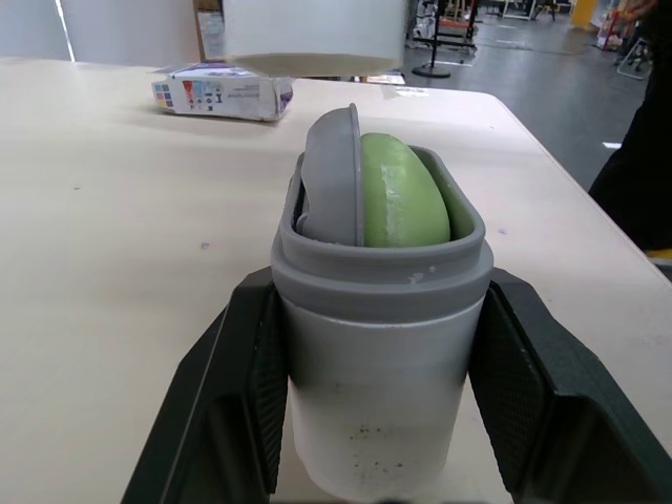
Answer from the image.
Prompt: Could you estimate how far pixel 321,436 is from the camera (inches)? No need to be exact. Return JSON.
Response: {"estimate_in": 3}

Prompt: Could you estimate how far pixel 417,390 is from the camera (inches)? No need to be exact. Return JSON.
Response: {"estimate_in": 3}

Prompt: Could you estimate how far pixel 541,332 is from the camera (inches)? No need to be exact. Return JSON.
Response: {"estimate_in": 3}

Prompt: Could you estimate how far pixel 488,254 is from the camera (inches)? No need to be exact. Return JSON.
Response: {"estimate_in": 3}

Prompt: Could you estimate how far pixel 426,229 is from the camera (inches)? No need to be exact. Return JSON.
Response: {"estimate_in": 3}

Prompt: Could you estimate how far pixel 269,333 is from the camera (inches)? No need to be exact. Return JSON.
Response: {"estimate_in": 3}

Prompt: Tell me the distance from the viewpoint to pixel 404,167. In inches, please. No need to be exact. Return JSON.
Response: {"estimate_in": 3}

